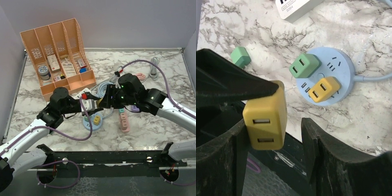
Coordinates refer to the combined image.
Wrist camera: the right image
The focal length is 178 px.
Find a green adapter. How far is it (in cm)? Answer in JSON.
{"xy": [304, 65], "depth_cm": 28.9}
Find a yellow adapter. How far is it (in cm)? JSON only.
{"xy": [323, 88], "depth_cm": 28.1}
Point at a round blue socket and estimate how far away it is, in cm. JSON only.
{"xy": [345, 75], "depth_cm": 29.9}
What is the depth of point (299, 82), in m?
0.354
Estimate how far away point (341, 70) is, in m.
0.301
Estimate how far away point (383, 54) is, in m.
0.287
